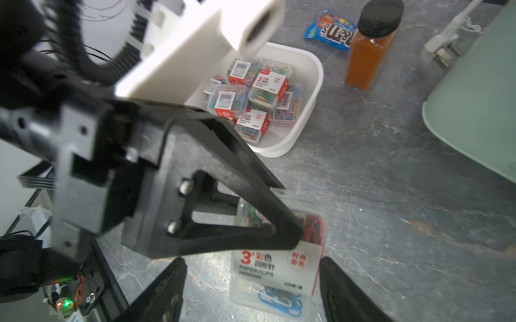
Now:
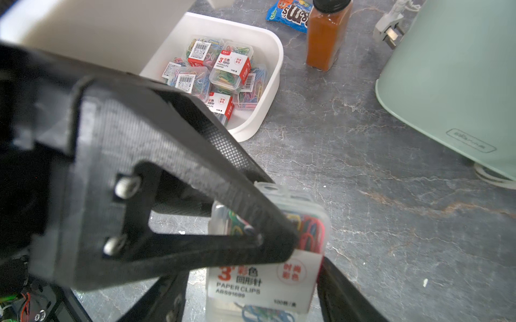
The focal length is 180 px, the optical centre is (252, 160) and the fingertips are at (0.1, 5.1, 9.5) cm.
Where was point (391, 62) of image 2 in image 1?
[441, 85]
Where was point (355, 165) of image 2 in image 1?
[396, 190]
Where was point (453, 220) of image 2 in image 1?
[513, 263]
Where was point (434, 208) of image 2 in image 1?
[491, 248]
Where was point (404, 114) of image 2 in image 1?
[454, 140]
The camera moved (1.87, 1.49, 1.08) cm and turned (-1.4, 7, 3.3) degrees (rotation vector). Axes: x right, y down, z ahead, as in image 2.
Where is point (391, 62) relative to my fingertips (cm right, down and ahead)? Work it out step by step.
Same point in image 1: (441, 85)
Lens distortion: small, but non-square pixels can throw off triangulation
Depth ≈ 22.0 cm
Right of the camera ≈ 17.0 cm
Down from the camera ≈ -11.2 cm
Offset = (right, down, depth) - fingertips = (17.0, -11.2, 22.0) - (0.1, 5.1, 9.5) = (16.9, -16.3, 12.5) cm
Would the fingertips close on that exact spot? no
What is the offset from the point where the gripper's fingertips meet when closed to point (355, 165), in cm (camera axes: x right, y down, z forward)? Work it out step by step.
Same point in image 1: (396, 190)
Lens distortion: small, but non-square pixels can throw off triangulation
Depth ≈ 25.2 cm
Right of the camera = (x - centre x) * depth / focal length = (355 - 252) * 25.2 / 180 = 14.4 cm
Down from the camera = (y - centre y) * depth / focal length = (165 - 160) * 25.2 / 180 = 0.7 cm
Offset = (right, down, depth) - fingertips = (14.4, 0.7, 25.2) - (0.1, 5.1, 9.5) = (14.3, -4.4, 15.7) cm
Would the fingertips close on that exact spot? no
